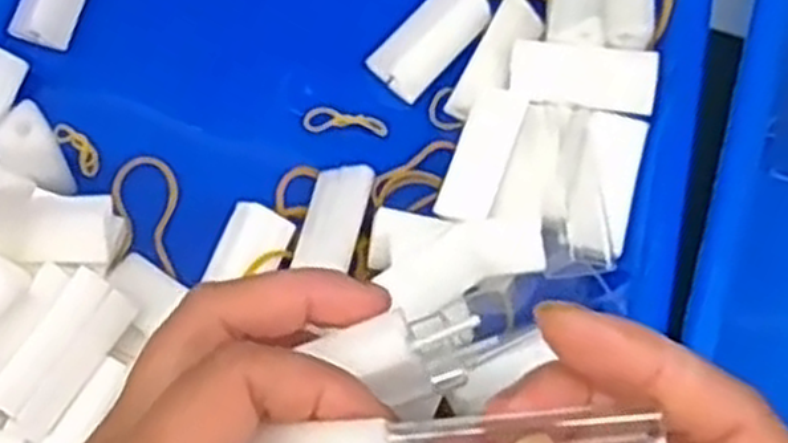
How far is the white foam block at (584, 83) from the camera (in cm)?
33.0
